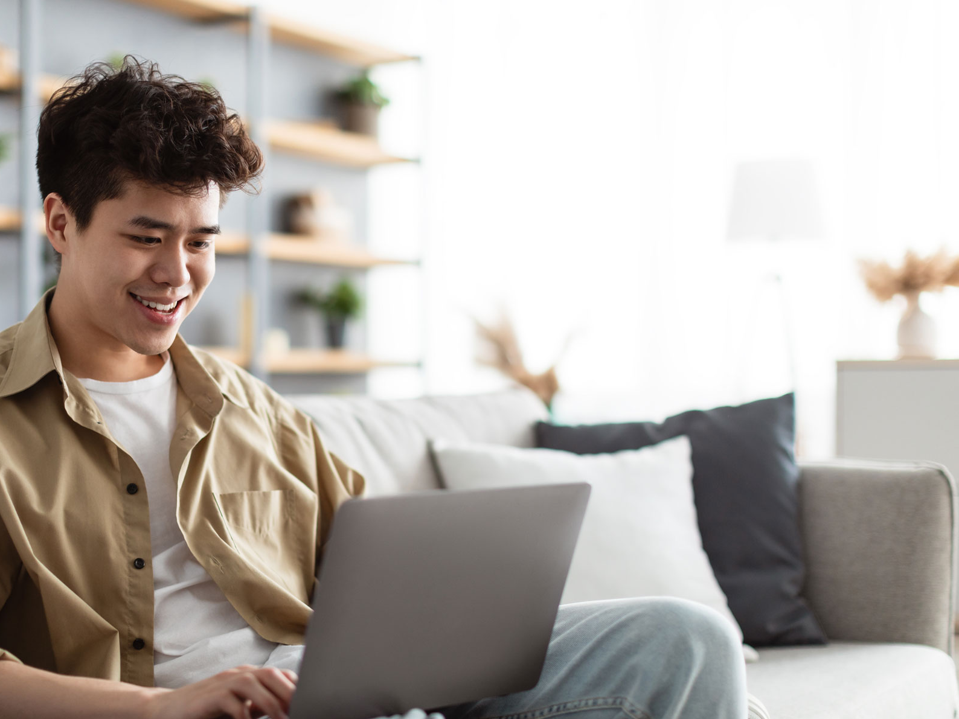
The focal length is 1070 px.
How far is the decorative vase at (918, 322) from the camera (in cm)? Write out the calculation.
Opposite edges: (916, 292), (916, 359)
True size: about 20.6 cm
Size in the image = 359 - 292 = 67 px
Depth = focal length * true size / size in the image = 1070 * 20.6 / 67 = 329.0 cm
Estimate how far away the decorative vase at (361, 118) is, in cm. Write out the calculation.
Opposite edges: (341, 110), (381, 110)
True size: about 17.1 cm
Size in the image = 381 - 341 = 40 px
Depth = focal length * true size / size in the image = 1070 * 17.1 / 40 = 457.4 cm
